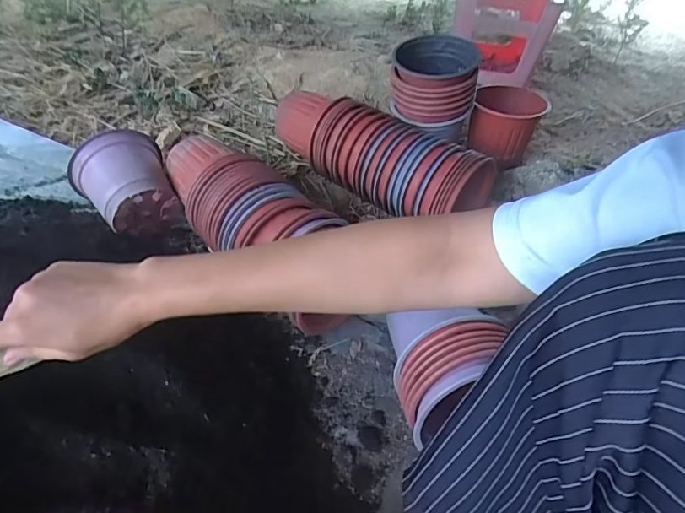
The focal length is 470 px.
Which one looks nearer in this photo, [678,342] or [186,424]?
[678,342]

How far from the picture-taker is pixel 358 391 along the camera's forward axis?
27.20 inches

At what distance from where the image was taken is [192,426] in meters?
0.524

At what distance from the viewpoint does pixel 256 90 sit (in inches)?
51.17

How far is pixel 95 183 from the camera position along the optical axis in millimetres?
849

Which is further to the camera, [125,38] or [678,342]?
[125,38]

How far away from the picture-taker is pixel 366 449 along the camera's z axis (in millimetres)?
624

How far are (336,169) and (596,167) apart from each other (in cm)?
63.4

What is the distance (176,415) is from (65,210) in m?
0.627

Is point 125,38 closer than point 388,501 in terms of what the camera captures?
No

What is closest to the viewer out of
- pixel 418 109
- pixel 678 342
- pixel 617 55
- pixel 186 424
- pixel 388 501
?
pixel 678 342

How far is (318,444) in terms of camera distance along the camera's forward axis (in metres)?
0.618

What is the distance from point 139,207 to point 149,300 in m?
0.543

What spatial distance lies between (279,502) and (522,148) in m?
0.873

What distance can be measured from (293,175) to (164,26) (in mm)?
1225

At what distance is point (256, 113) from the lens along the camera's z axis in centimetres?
124.9

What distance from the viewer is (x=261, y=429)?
0.581m

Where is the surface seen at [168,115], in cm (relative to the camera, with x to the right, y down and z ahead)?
(-46.4, -37.7, 125.0)

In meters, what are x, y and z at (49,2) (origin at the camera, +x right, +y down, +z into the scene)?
(-1.187, -1.027, 1.900)

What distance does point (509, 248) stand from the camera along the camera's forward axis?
302 millimetres

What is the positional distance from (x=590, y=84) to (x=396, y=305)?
151.1 cm

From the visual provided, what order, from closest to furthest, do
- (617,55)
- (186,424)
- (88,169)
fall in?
(186,424) < (88,169) < (617,55)

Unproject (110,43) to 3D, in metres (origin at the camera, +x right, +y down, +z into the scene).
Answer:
(-0.831, -0.764, 1.683)
